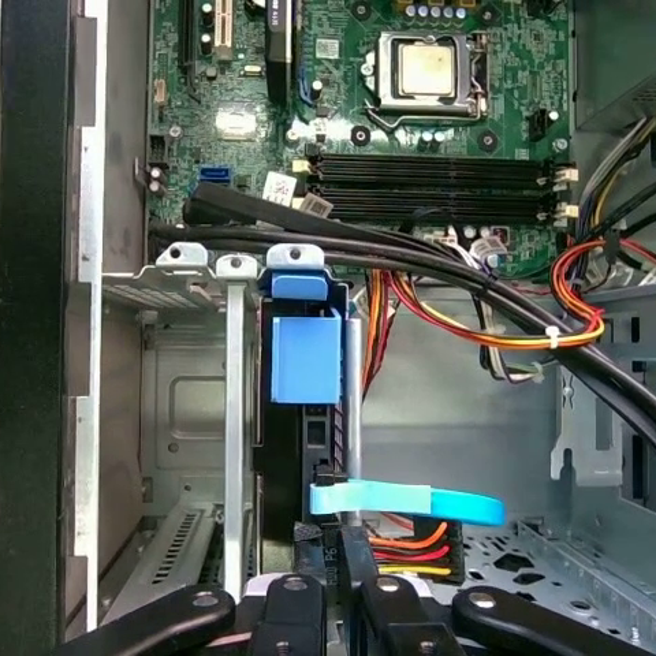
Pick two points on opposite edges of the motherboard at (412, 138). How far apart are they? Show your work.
Actual size ≈ 24.2 cm
Opposite edges: (149, 138), (567, 138)
Size in pixels = 567 - 149 = 418 px
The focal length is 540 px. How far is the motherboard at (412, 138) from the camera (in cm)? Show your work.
Depth = focal length · actual size / size in pixels = 540 · 24.2 / 418 = 31.3 cm
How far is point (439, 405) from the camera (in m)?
0.323
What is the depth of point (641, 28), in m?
0.267
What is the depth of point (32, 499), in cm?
14.2
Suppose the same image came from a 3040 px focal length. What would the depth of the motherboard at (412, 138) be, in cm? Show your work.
Depth = focal length · actual size / size in pixels = 3040 · 24.2 / 418 = 176.0 cm
